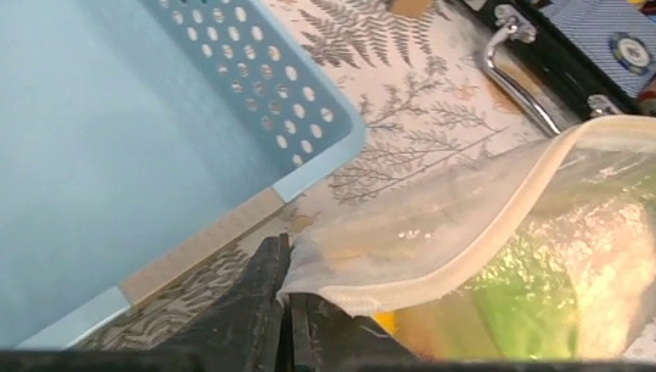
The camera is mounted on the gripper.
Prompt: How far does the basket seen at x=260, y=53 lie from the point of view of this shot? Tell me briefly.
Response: 335 millimeters.

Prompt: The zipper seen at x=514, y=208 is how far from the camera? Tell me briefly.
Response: About 146 millimeters.

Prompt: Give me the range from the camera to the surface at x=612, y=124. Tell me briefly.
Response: 199 millimeters from the camera.

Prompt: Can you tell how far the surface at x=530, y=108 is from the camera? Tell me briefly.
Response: 463 millimeters or so.

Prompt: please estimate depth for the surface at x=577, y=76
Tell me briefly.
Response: Approximately 461 millimeters.

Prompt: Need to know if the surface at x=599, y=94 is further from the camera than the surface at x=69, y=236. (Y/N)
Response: Y

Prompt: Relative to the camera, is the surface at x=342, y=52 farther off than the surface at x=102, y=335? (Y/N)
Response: Y

